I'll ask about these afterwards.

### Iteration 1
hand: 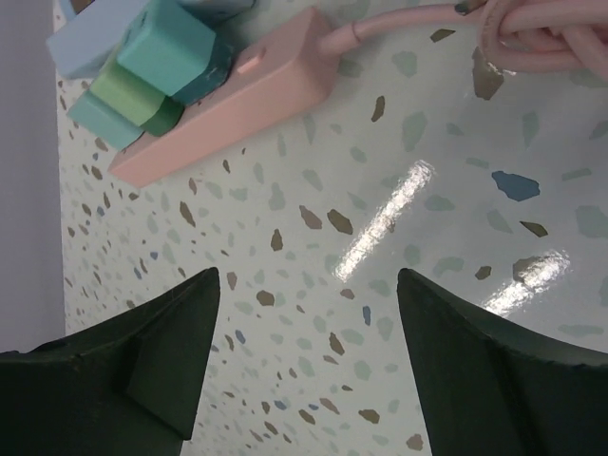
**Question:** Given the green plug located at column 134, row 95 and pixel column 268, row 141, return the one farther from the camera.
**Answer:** Pixel column 268, row 141, I'd say.

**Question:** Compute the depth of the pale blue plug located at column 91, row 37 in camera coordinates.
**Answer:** Maybe 0.235 m.

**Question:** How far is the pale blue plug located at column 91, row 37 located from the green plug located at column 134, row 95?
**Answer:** Estimated: 0.071 m.

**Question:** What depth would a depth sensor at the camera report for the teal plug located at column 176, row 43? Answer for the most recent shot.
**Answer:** Around 0.179 m.


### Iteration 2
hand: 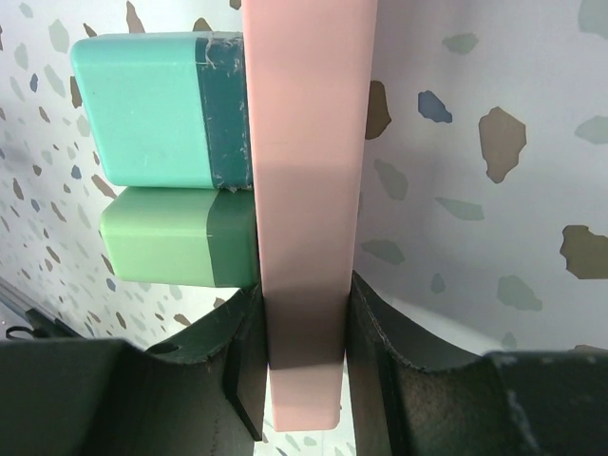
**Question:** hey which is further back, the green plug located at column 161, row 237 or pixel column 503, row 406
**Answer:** The green plug located at column 161, row 237 is more distant.

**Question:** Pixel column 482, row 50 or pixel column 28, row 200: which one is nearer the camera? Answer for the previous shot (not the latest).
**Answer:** That would be pixel column 482, row 50.


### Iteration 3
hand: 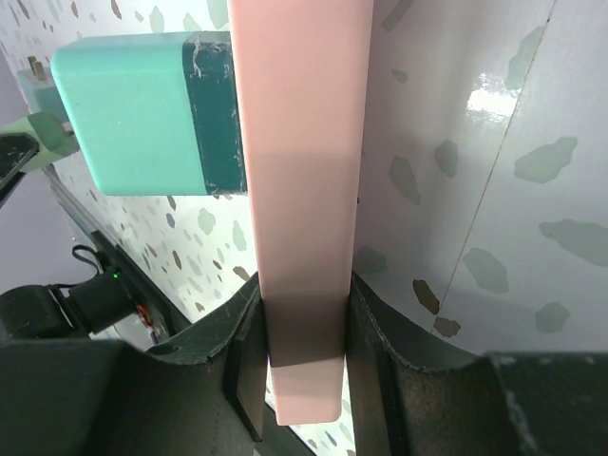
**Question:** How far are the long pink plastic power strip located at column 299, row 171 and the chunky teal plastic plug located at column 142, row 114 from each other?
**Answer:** Best guess: 0.044 m.


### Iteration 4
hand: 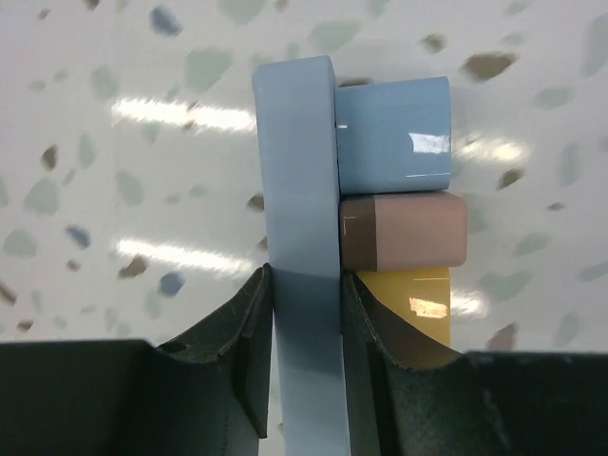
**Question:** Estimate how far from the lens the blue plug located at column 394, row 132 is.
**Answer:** Roughly 0.134 m from the viewpoint.


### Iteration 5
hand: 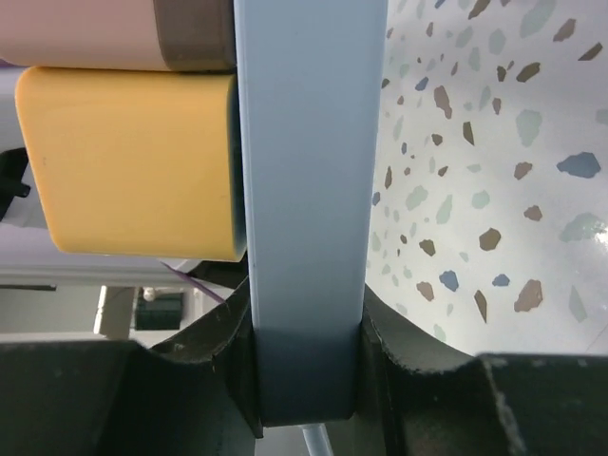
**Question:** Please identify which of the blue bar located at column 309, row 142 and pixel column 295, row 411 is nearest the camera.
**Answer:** The blue bar located at column 309, row 142 is in front.

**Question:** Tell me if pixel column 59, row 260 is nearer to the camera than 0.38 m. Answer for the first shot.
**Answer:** No

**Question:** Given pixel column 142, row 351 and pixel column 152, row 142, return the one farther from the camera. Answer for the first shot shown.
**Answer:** It's pixel column 152, row 142.


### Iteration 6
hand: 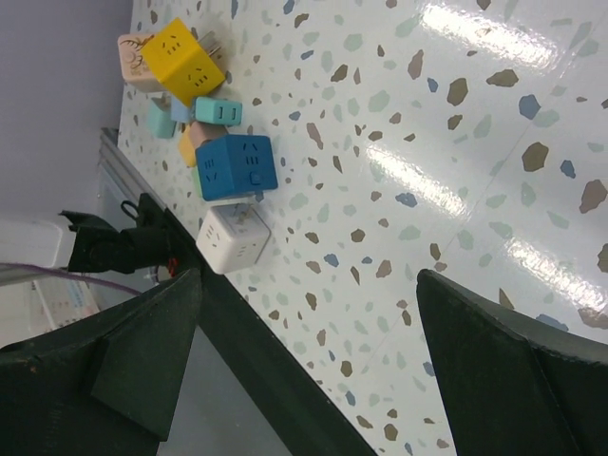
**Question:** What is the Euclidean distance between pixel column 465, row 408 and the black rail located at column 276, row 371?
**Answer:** Around 0.378 m.

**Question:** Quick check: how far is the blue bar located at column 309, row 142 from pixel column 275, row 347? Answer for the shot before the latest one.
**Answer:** The distance is about 0.052 m.

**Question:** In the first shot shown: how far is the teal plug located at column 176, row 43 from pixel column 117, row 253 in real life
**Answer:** Roughly 0.327 m in a straight line.

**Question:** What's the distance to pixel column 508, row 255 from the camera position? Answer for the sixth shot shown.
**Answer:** The camera is 0.261 m from pixel column 508, row 255.

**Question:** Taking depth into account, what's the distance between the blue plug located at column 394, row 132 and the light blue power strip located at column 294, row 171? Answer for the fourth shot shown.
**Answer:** About 0.039 m, straight-line.

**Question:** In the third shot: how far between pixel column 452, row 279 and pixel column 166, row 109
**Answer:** Roughly 0.097 m in a straight line.

